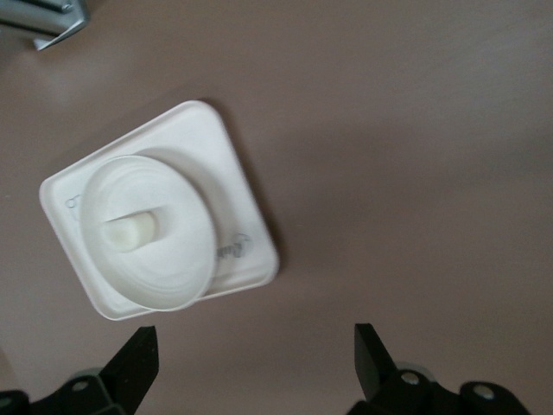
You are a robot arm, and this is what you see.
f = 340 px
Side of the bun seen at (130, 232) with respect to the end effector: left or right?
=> left
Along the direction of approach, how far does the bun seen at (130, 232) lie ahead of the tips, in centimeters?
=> 24.7
